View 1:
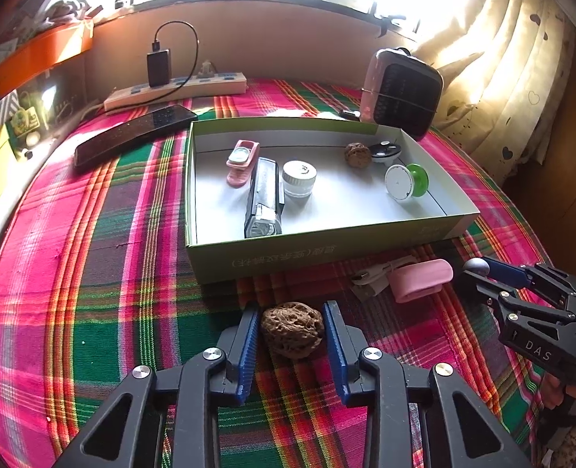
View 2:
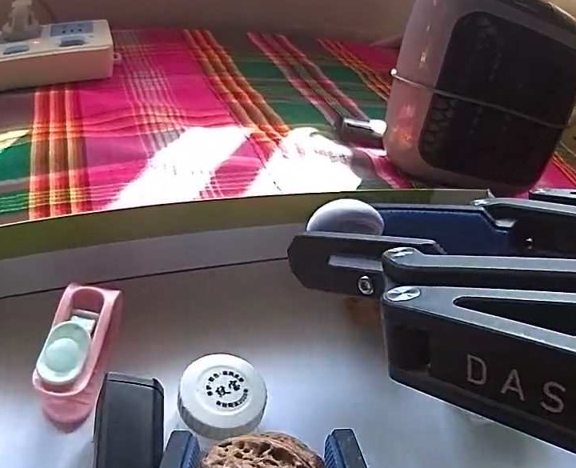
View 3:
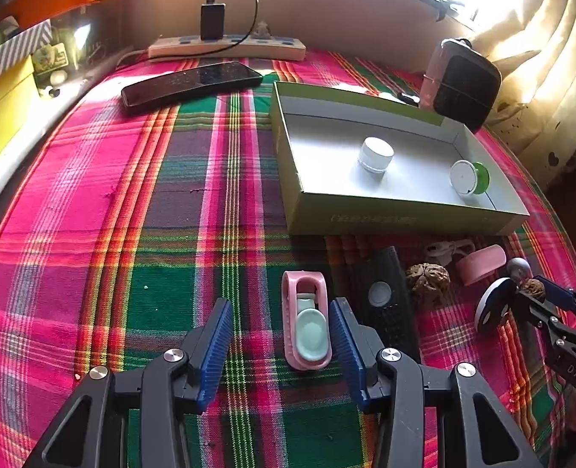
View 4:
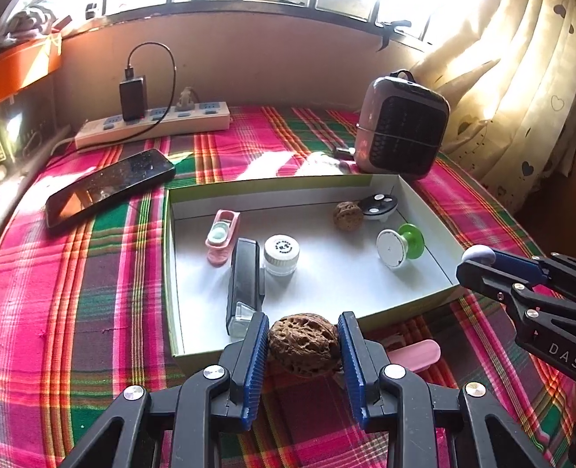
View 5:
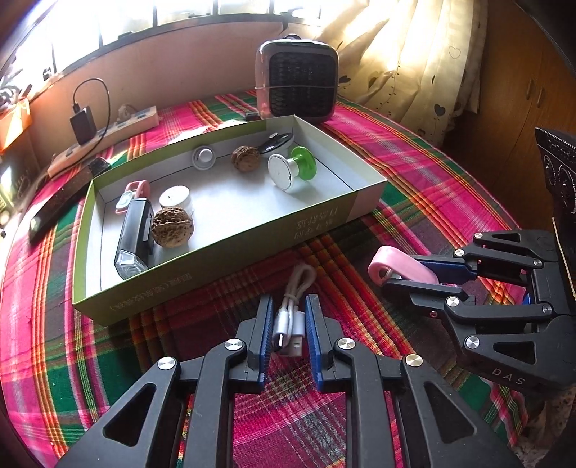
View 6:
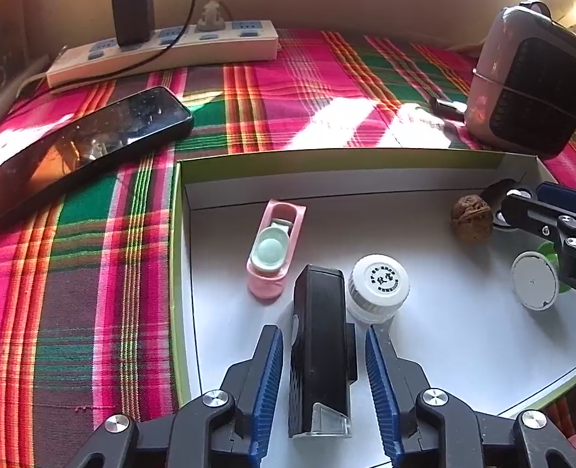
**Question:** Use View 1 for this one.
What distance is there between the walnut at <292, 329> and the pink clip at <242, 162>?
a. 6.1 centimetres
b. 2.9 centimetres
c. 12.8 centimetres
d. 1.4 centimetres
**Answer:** c

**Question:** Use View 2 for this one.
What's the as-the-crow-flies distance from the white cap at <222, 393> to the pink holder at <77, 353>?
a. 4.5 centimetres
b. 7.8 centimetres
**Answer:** a

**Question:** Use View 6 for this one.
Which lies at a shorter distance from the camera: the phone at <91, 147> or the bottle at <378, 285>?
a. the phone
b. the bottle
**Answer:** b

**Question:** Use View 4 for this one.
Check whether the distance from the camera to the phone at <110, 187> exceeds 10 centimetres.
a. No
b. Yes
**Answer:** b

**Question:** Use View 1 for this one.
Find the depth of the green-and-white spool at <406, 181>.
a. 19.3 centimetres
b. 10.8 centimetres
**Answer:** a

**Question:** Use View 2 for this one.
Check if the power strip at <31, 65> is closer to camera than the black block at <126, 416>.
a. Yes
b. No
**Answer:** b

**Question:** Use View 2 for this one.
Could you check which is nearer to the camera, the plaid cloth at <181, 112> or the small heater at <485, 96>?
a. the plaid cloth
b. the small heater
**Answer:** b

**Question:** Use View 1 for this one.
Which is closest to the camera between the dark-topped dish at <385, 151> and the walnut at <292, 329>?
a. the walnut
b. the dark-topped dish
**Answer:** a

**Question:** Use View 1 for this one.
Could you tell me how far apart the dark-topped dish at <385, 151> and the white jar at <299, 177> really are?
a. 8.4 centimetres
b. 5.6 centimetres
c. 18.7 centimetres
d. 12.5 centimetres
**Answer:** d

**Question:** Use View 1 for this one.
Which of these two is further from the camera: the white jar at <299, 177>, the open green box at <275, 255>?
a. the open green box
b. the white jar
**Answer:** b

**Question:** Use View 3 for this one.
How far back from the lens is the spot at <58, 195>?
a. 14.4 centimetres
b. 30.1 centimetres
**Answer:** a

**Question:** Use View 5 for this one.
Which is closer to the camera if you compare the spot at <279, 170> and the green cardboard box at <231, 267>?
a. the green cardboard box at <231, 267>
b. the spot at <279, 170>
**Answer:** a

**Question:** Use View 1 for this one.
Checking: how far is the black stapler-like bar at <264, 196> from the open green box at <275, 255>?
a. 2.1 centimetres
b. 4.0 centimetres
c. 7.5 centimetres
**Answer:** b

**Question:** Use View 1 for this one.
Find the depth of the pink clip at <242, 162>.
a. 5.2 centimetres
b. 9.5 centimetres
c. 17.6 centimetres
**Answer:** c

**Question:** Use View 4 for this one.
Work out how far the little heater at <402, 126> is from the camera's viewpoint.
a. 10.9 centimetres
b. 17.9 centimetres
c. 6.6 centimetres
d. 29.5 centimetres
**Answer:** d

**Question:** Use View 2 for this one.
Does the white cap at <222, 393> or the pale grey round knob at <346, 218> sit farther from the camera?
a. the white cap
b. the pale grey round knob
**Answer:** b

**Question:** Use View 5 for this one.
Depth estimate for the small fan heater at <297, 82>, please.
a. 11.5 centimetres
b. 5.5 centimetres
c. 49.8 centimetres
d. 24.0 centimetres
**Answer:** d

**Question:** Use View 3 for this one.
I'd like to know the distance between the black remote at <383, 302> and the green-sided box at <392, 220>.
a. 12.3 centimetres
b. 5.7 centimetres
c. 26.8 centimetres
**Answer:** b

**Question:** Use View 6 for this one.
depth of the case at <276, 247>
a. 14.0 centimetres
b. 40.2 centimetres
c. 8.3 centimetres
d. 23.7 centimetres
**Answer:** a

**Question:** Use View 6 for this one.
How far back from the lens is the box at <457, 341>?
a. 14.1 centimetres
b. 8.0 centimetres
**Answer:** a

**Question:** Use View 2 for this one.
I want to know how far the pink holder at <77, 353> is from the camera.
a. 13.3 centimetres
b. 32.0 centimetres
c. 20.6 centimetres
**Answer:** a

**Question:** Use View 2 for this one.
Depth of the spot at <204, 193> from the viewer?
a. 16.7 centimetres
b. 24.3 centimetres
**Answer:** b

